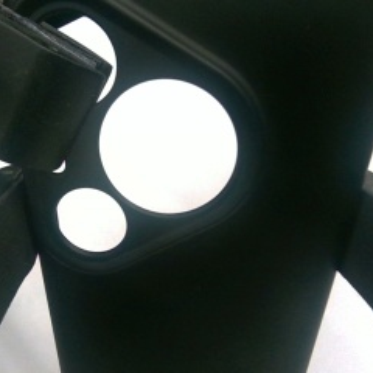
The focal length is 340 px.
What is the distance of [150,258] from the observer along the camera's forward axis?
0.085 m

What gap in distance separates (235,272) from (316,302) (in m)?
0.025

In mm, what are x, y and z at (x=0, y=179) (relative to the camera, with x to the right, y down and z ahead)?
(-47, -2, 80)

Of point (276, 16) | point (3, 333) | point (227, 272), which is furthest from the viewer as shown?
point (3, 333)

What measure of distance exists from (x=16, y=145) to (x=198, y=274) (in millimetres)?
54

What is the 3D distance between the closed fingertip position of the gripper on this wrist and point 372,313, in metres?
0.164

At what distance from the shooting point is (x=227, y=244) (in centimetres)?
8.5

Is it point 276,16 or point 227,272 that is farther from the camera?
point 227,272

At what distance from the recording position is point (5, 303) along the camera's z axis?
0.074 metres

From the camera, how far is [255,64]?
71 mm

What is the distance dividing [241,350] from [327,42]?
8.1 centimetres

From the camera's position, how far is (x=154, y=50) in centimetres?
6.9

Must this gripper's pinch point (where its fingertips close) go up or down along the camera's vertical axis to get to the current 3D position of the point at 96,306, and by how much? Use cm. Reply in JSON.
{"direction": "down", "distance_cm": 2.6}

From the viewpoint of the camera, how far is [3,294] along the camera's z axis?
0.073m

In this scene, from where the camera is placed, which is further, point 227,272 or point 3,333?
point 3,333

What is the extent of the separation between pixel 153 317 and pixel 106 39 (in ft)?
1.359

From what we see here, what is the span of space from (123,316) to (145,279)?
14 mm

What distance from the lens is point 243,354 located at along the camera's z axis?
0.099 metres

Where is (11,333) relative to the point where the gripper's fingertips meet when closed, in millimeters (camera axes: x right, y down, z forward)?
(-105, 84, 85)

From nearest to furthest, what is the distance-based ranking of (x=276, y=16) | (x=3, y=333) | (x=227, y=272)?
1. (x=276, y=16)
2. (x=227, y=272)
3. (x=3, y=333)

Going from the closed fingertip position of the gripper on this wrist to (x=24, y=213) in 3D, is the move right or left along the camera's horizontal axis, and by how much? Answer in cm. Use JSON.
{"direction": "left", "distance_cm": 3.8}

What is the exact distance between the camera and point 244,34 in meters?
0.069

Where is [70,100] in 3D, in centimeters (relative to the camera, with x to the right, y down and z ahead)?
(-2.1, -1.6, 5.9)

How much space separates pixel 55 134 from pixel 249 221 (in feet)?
0.160

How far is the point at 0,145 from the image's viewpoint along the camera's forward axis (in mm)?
57

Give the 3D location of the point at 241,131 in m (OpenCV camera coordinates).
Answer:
(0.012, -0.012, 0.076)
